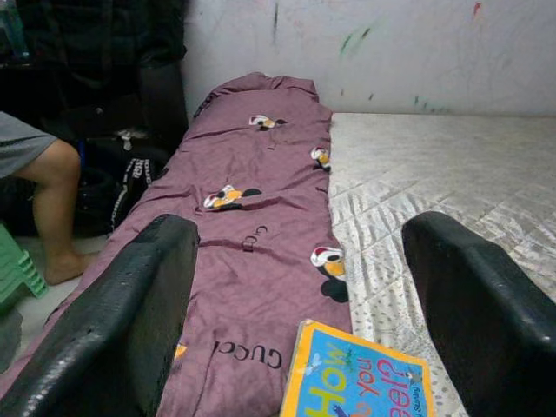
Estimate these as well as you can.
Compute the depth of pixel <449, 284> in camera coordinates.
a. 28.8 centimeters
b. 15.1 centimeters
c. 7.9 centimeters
c

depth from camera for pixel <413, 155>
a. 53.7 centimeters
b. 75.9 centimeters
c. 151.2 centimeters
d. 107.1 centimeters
d

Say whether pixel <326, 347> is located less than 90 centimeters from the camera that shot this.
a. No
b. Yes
b

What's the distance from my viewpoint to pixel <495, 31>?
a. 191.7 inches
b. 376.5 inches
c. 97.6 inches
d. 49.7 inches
d

